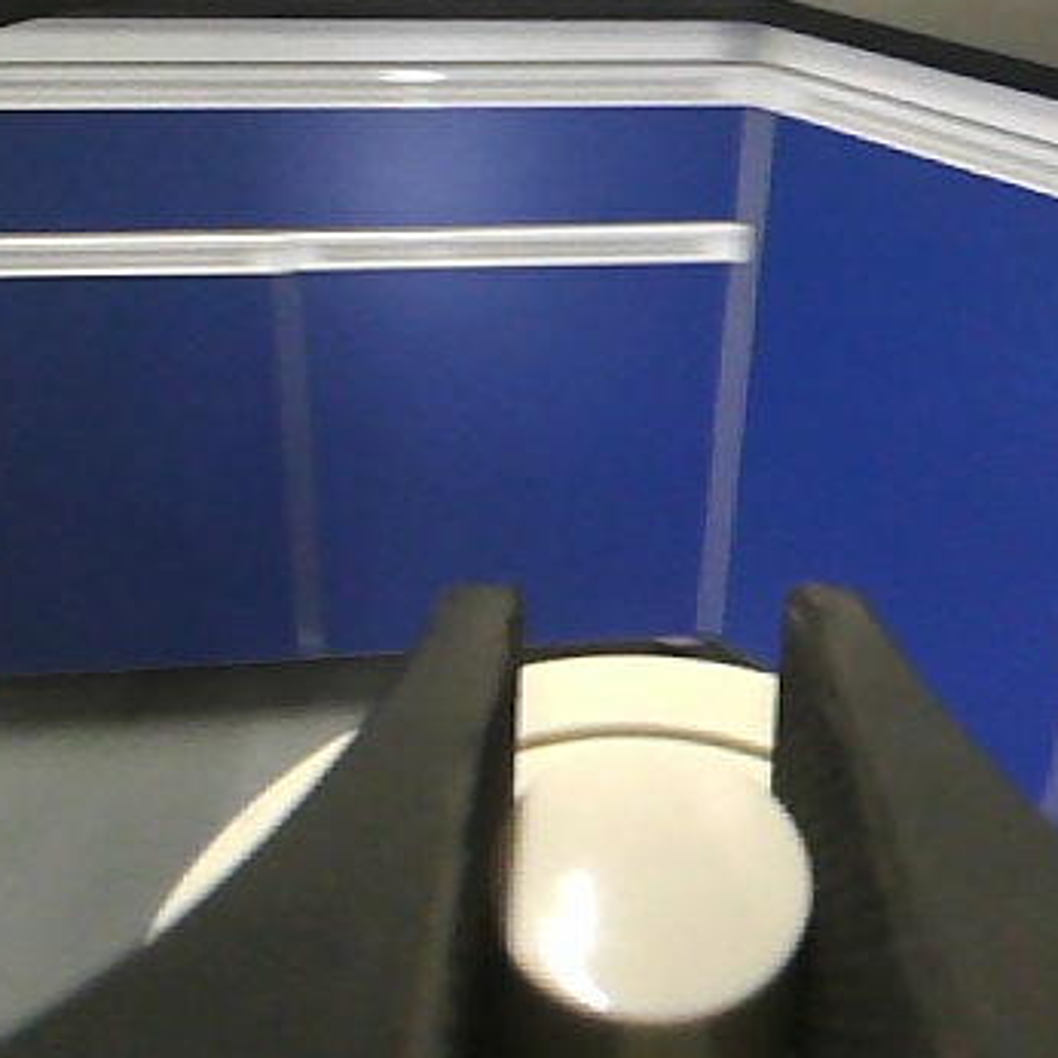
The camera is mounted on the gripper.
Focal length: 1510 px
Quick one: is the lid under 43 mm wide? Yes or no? Yes.
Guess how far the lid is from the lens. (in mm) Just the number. 91
